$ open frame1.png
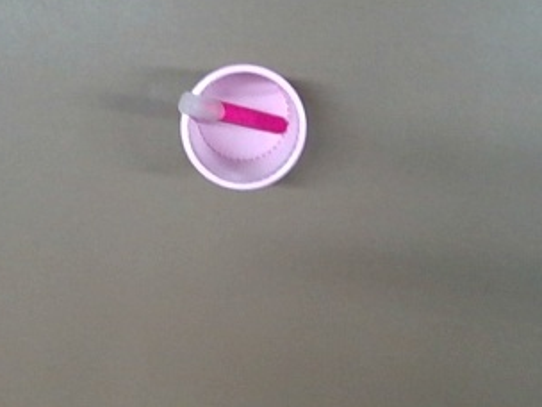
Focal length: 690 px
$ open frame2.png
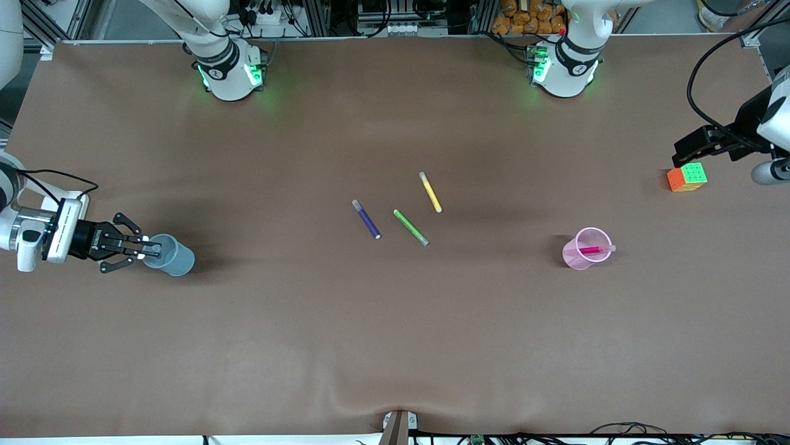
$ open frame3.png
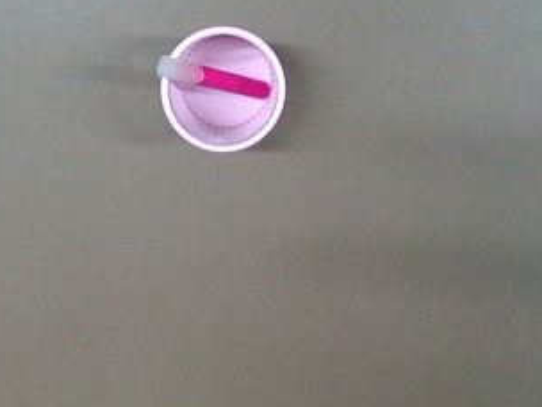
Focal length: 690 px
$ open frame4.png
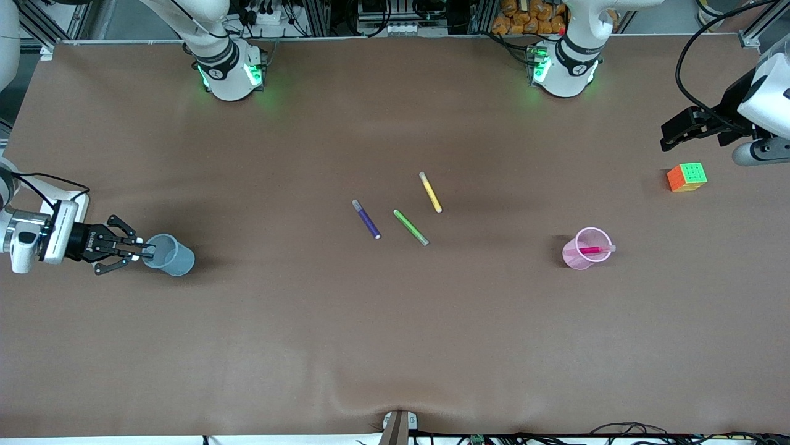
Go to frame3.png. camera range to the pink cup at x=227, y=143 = 21 inches
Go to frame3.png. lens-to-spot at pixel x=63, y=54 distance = 23 inches
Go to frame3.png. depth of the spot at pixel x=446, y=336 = 26 inches
